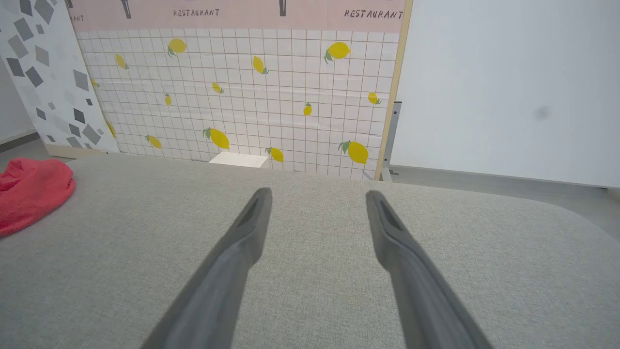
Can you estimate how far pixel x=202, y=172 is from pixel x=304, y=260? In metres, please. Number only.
0.297
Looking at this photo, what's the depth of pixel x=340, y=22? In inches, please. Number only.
29.8
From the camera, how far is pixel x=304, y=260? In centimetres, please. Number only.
27.4
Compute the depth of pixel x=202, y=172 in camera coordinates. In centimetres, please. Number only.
46.7
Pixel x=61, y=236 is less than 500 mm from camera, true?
Yes
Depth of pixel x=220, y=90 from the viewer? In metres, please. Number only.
0.942
